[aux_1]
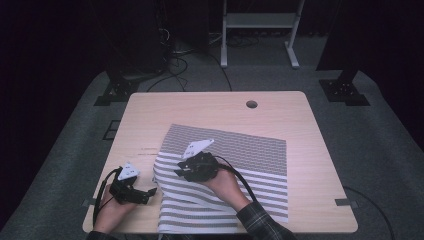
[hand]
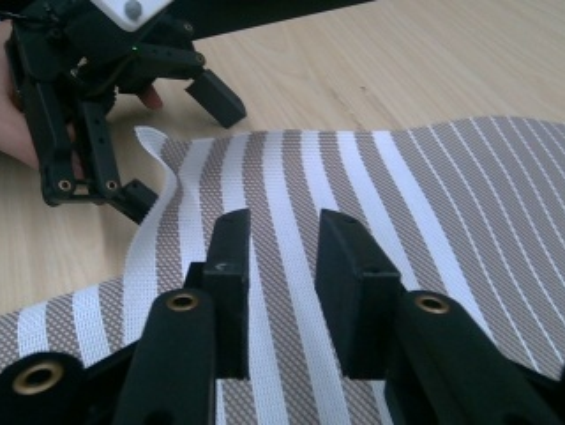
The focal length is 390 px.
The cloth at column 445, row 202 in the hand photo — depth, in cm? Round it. 23
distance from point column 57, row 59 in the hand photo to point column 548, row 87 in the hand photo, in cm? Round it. 34
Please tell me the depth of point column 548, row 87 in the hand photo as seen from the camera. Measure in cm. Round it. 31
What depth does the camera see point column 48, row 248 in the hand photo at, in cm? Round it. 21
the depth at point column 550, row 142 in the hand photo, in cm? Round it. 27
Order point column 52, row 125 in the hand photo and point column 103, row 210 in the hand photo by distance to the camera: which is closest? point column 52, row 125 in the hand photo
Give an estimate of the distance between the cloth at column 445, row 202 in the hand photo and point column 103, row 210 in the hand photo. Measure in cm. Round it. 21
